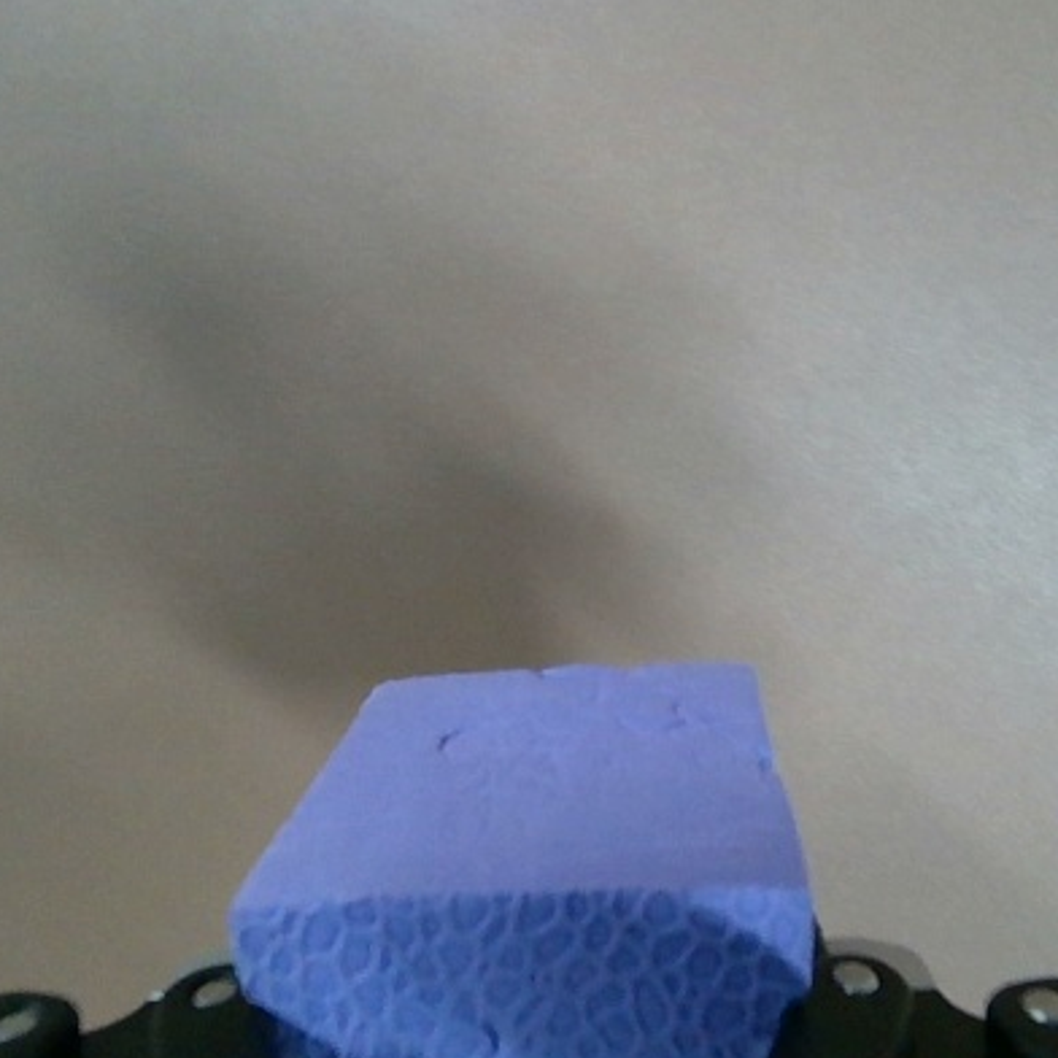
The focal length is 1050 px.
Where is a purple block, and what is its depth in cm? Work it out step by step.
Position in the image: (530, 910)
Opposite edges: (236, 901), (811, 901)
Span in the image = 811 − 236 = 575 px
Actual span ≈ 5.8 cm
Depth = focal length × actual span ÷ span in the image = 1050 × 5.8 ÷ 575 = 10.6 cm
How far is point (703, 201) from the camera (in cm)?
23.7
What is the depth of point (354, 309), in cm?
24.5
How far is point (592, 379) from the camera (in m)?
0.245
